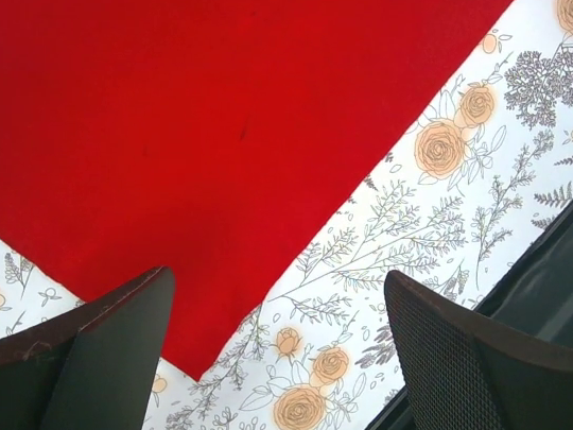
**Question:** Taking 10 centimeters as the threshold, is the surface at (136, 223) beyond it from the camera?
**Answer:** yes

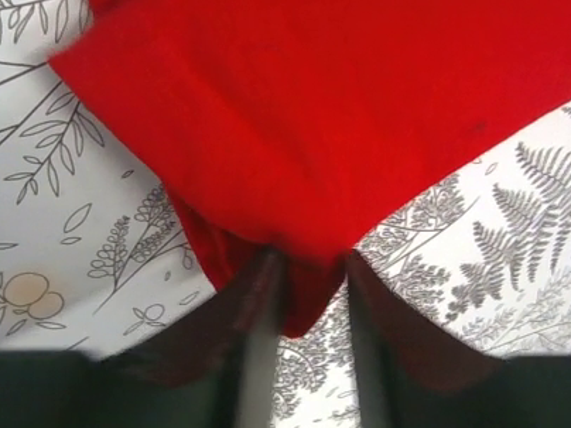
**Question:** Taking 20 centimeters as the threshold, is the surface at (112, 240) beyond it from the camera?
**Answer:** no

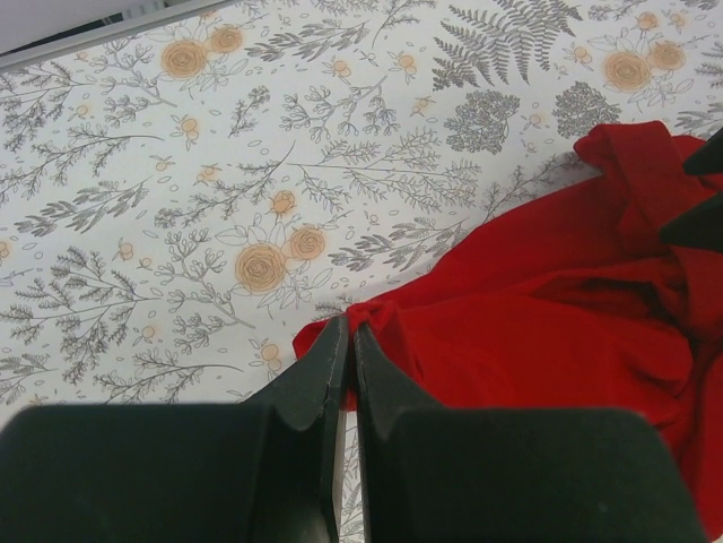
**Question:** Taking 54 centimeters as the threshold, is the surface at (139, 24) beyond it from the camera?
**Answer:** no

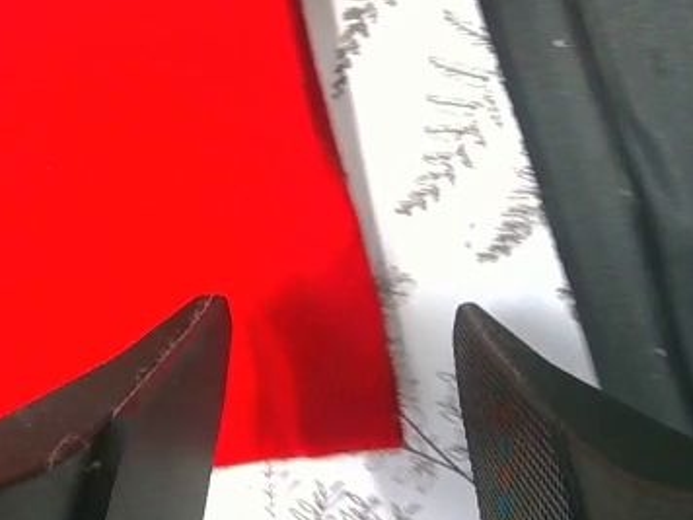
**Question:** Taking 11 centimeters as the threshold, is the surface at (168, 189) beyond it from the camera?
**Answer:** yes

